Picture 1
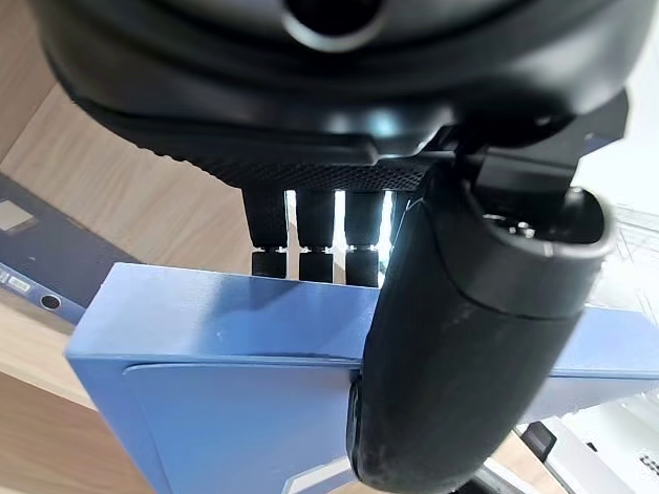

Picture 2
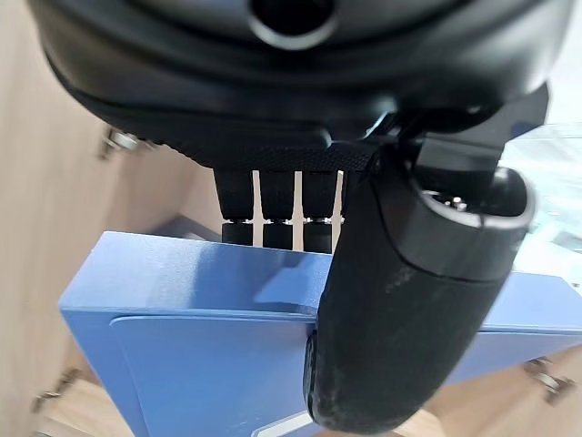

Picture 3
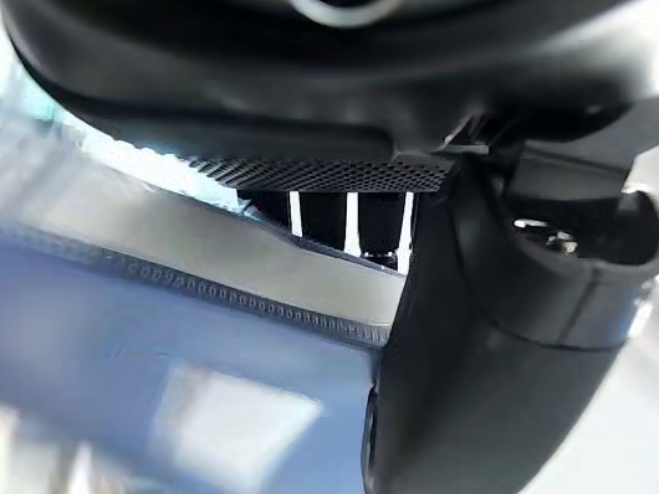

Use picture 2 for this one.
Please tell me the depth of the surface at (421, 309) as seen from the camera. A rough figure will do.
75 millimetres
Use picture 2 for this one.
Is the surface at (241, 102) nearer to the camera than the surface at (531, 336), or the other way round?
the surface at (241, 102)
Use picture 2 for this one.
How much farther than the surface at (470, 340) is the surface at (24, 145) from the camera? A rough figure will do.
195 millimetres
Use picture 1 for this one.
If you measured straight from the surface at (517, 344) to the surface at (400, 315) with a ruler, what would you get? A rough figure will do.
26 millimetres
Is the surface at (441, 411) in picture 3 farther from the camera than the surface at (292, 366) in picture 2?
no
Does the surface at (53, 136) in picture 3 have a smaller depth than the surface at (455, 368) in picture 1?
no
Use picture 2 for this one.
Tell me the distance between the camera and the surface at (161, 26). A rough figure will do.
45 millimetres
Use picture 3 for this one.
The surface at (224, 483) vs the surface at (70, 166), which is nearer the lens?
the surface at (70, 166)
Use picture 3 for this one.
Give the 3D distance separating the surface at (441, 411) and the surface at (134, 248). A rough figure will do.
77 millimetres
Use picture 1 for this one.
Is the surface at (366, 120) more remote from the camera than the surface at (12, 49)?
no
